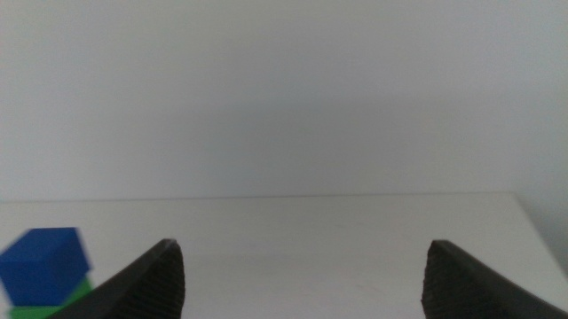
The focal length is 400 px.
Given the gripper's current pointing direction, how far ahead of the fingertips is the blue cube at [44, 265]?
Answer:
18.6 centimetres
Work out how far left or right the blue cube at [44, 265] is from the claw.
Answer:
left 20.9 centimetres
